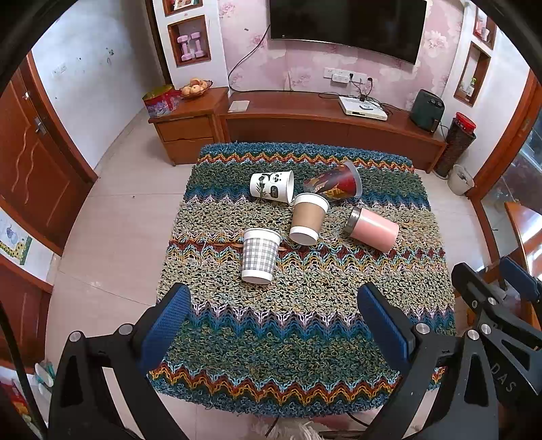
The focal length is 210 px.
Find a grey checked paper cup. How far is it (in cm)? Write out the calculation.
Pixel: (260, 243)
Edges: (243, 255), (277, 257)
Apparent size = √((277 − 243)² + (257 − 255)²) = 34 px
True size ≈ 5.9 cm
Distance = focal length × true size ÷ apparent size = 210 × 5.9 ÷ 34 = 36.4 cm
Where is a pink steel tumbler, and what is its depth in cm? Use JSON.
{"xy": [366, 226], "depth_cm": 37.3}
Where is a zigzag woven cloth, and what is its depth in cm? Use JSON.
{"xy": [288, 347], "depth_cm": 32.1}
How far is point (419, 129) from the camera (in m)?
1.184
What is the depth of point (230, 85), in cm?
137.8
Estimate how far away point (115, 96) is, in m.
1.477
